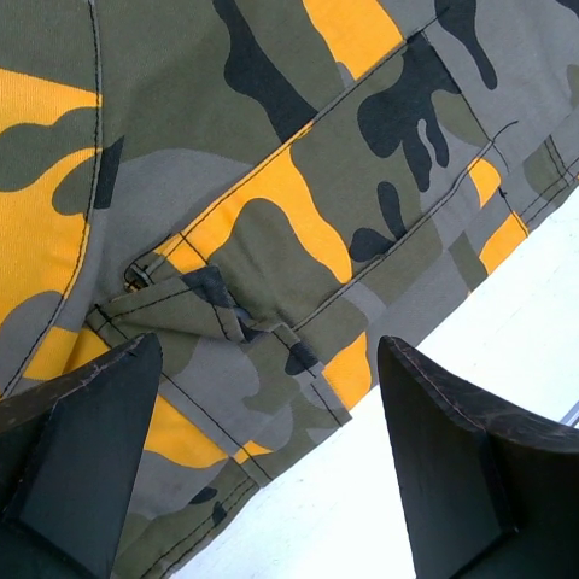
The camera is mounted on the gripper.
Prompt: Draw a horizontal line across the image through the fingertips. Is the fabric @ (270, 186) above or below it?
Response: Above.

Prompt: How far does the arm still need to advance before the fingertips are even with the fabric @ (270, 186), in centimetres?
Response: About 10.0 centimetres.

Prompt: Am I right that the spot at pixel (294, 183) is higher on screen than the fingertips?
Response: Yes.

